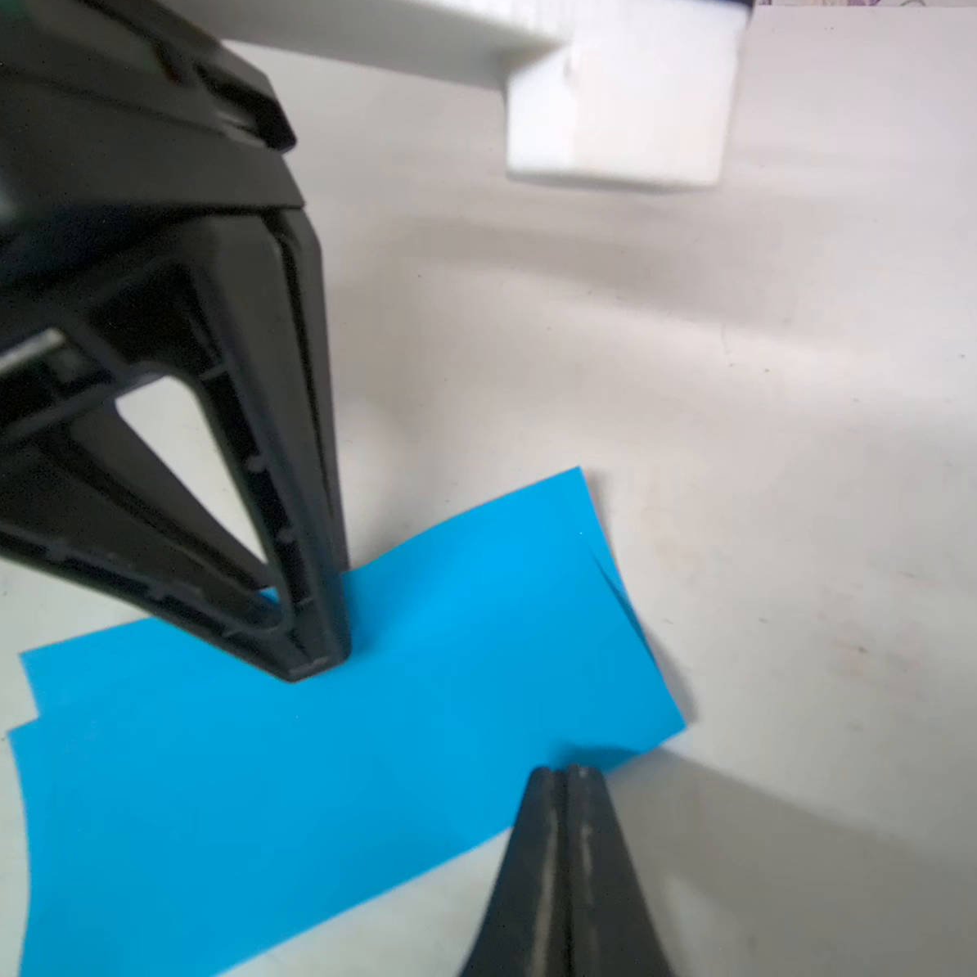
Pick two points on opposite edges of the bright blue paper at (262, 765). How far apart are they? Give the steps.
True span ~ 12.5 cm
Opposite edges: (29, 844), (641, 639)
Apparent span = sqrt((641 - 29)**2 + (844 - 639)**2) = 645 px
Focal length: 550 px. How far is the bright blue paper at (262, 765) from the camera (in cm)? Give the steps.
Distance from the camera = focal length * true span / apparent span = 550 * 12.5 / 645 = 10.7 cm
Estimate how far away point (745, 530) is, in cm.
12.5
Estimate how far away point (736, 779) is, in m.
0.101
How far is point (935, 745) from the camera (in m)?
0.100
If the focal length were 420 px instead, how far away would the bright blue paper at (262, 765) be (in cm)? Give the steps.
Distance from the camera = focal length * true span / apparent span = 420 * 12.5 / 645 = 8.1 cm
